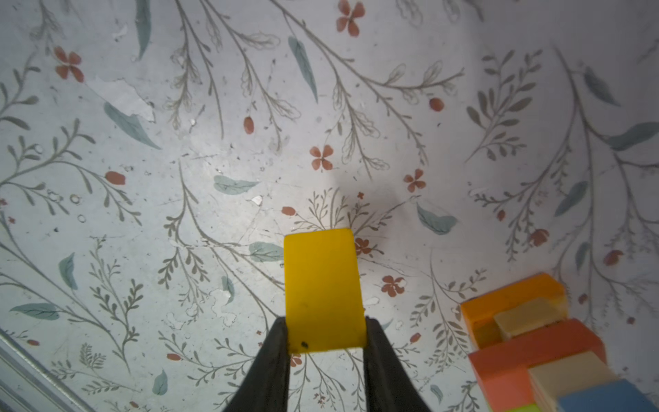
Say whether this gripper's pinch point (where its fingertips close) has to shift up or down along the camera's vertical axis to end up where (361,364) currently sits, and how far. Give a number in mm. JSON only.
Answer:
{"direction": "down", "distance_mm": 69}

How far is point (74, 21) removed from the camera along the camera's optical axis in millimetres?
109

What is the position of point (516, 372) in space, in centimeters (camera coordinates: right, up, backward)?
(9.8, -8.3, -11.9)

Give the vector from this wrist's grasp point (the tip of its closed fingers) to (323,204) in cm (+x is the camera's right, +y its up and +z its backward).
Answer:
(-0.1, 4.9, -4.3)

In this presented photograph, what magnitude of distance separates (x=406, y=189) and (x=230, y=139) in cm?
10.3

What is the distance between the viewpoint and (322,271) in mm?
90

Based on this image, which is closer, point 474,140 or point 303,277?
point 303,277

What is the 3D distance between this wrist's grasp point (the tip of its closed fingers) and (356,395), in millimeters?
141

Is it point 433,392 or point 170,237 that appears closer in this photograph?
point 170,237

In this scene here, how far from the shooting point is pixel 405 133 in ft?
0.407

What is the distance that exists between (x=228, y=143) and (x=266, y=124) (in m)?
0.024

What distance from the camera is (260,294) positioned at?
0.159 m

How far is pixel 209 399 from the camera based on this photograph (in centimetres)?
19.4

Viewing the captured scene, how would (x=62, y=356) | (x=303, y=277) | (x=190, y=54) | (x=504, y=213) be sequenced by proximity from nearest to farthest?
(x=303, y=277)
(x=190, y=54)
(x=504, y=213)
(x=62, y=356)

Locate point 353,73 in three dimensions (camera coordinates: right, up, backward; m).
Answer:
(0.013, 0.060, -0.115)

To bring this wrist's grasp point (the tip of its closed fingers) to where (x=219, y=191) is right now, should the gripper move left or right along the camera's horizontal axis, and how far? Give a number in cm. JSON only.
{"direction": "left", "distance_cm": 6.2}

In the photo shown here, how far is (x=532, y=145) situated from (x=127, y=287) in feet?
0.870

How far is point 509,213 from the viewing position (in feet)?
0.454

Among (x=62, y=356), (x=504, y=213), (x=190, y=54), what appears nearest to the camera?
(x=190, y=54)

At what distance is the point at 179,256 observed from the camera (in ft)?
0.491

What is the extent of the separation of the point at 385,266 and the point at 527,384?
8.9 centimetres

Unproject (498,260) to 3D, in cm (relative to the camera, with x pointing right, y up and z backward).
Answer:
(11.1, -3.6, -14.9)

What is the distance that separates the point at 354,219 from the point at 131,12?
0.147 metres

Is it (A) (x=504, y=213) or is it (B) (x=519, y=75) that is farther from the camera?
(A) (x=504, y=213)

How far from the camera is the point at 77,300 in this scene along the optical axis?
6.35 inches

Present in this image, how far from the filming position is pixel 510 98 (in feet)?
0.388
